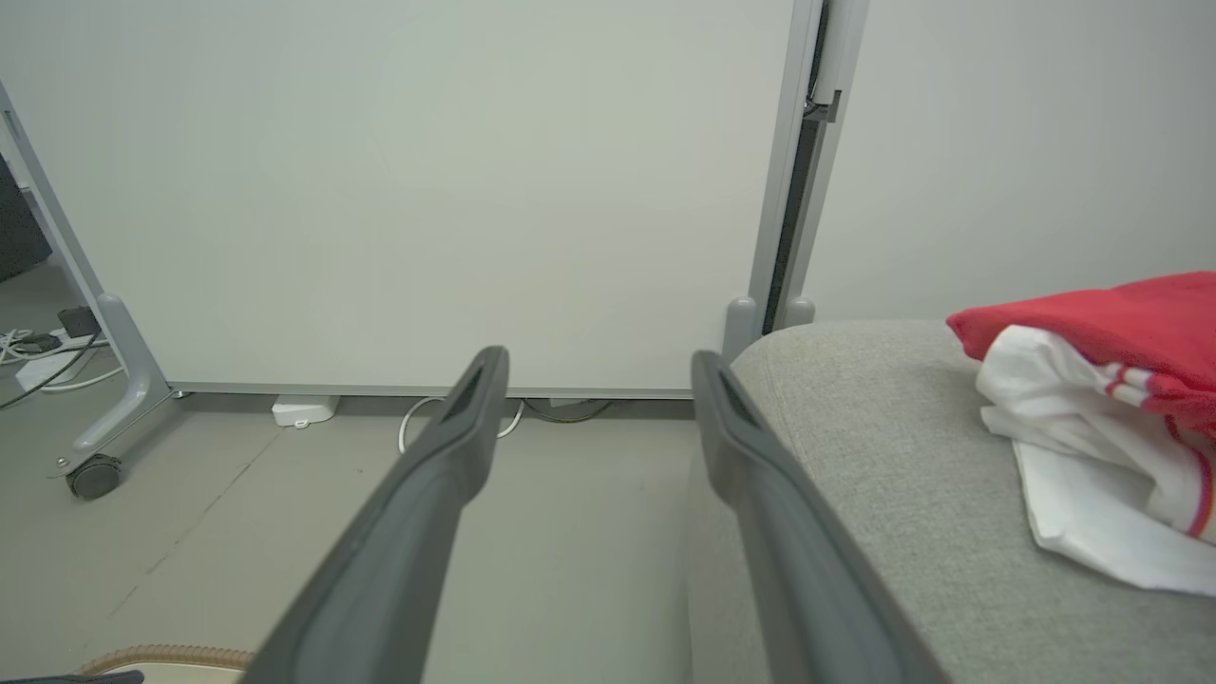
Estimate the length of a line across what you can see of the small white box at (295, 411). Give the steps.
Physical size ≈ 10.0 cm
Edges: (272, 411), (334, 411)
Size in pixels = 334 - 272 = 62 px
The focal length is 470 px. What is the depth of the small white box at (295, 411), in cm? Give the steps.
Distance from the camera = focal length * physical size / size in pixels = 470 * 10.0 / 62 = 75.8 cm
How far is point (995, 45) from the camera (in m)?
0.475
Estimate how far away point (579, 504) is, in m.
0.649
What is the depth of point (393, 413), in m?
0.814
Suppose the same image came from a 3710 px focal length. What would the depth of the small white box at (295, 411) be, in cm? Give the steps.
Distance from the camera = focal length * physical size / size in pixels = 3710 * 10.0 / 62 = 598.4 cm
